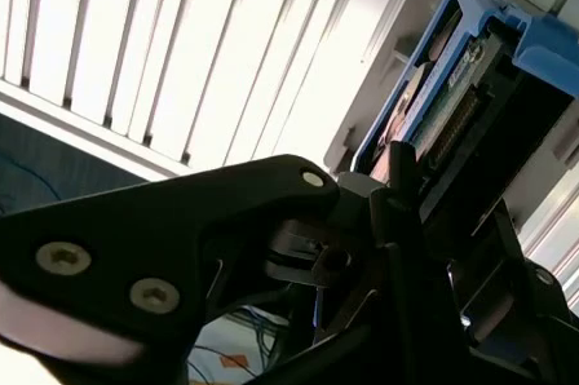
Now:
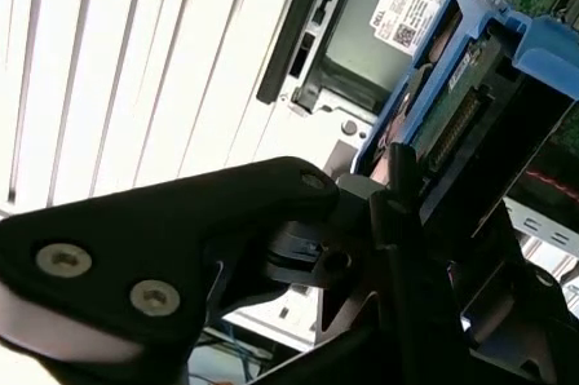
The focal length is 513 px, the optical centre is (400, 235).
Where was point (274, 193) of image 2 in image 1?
on the gripper
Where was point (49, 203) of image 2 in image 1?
[67, 89]
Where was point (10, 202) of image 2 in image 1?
[23, 88]
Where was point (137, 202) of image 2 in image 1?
on the gripper
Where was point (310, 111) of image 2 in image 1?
out of view
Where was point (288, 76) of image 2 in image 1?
out of view
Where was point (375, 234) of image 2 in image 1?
on the gripper
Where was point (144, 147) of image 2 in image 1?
[179, 13]
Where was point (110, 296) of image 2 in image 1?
on the gripper
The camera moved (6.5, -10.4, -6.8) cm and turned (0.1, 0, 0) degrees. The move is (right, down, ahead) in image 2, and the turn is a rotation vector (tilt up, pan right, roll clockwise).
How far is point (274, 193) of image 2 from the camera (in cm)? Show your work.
Same point in image 1: it moves with the camera, so can't triangulate
Depth by eye ≈ 10.1 cm
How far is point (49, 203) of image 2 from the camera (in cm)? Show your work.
Same point in image 1: (67, 89)
Lens distortion: small
Corrected for the turn = (67, 89) rotated by (-0.1, 0, 0) degrees = (67, 90)
Parallax in y = 90 − 203 = -113 px
Pixels from centre = 90 − 235 = -145 px
Depth = (focal length × move down − pixels from centre × move ahead) / parallax = (513 × (-10.4) − (-145) × (-6.8)) / (-113) = (-5335.2 − 986) / (-113) = -6321.2 / (-113) = 55.9 cm
